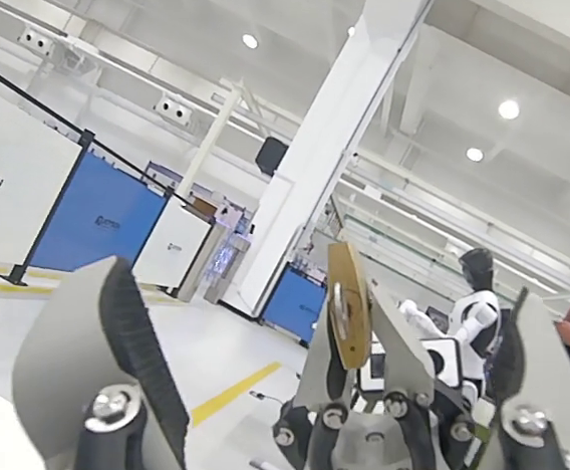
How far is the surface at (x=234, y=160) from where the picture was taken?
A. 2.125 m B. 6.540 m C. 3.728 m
B. 6.540 m
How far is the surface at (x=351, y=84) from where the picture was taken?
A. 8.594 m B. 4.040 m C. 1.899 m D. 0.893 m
B. 4.040 m
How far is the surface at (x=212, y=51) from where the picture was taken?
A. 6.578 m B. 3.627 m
A. 6.578 m
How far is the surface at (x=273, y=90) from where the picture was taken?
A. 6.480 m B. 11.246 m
A. 6.480 m
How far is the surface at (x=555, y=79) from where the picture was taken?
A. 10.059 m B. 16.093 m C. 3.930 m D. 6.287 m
C. 3.930 m
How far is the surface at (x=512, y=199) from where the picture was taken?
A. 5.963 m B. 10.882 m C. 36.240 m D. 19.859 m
A. 5.963 m
